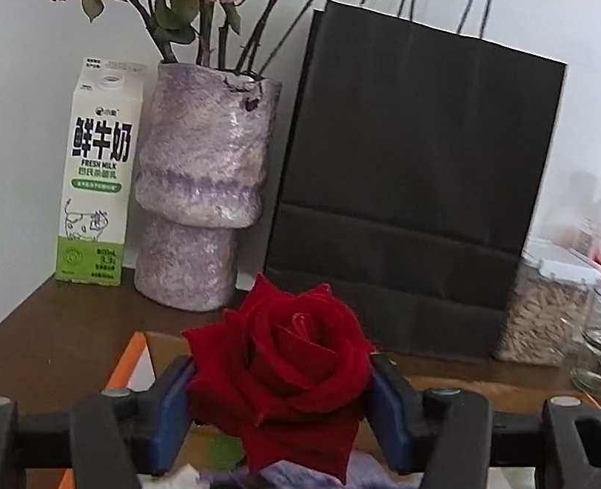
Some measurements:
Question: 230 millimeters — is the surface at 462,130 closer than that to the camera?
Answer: No

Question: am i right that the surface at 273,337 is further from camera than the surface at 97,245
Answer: No

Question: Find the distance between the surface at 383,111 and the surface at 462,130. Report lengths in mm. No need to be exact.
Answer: 81

